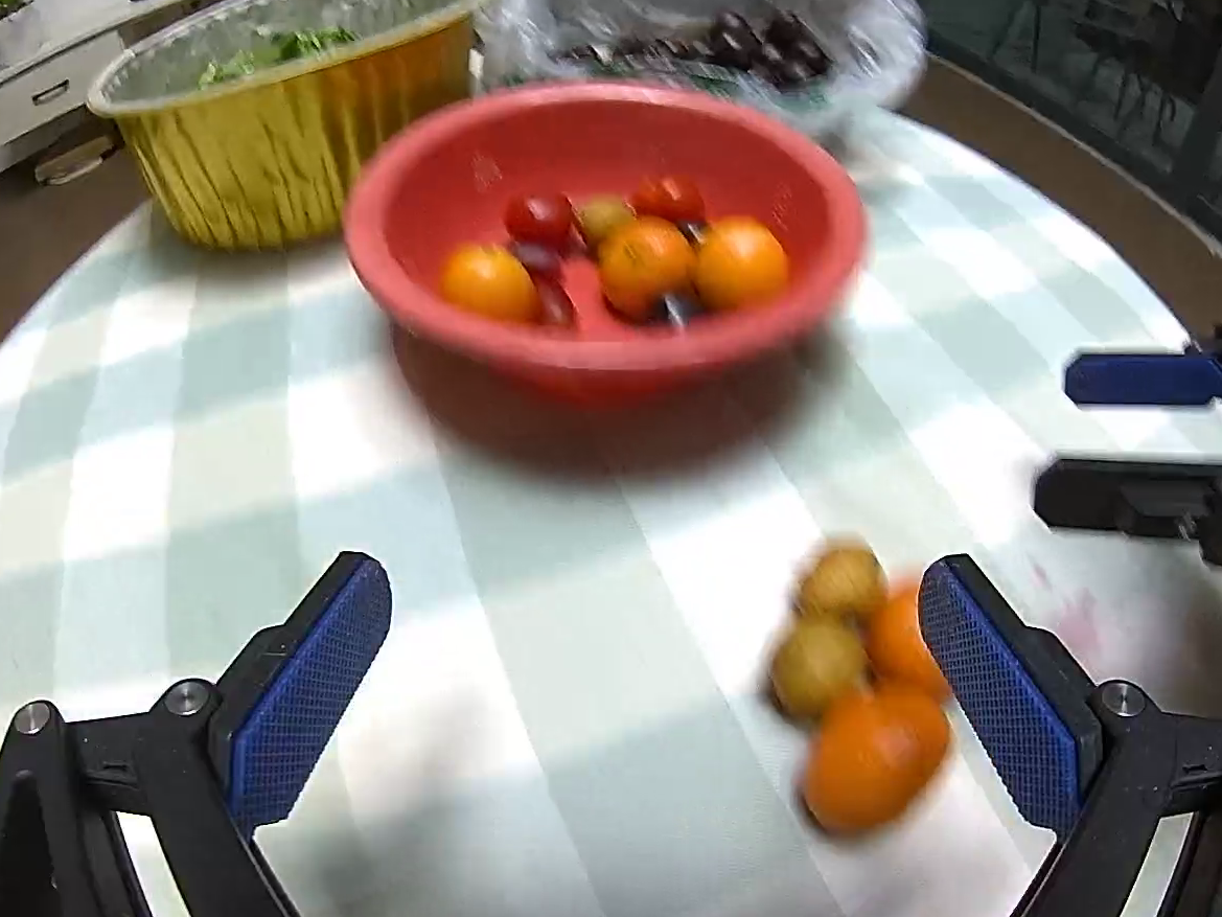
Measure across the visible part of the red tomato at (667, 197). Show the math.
Actual size ≈ 3.1 cm
Opposite edges: (637, 191), (704, 205)
Size in the image = sqrt((704 - 637)^2 + (205 - 191)^2) = 68 px
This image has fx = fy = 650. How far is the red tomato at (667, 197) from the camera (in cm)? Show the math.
Depth = focal length * actual size / size in the image = 650 * 3.1 / 68 = 29.6 cm
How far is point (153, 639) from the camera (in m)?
0.148
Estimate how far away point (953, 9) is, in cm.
214.0
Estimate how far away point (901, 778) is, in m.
0.120
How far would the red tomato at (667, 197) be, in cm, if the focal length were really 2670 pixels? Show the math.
Depth = focal length * actual size / size in the image = 2670 * 3.1 / 68 = 121.7 cm
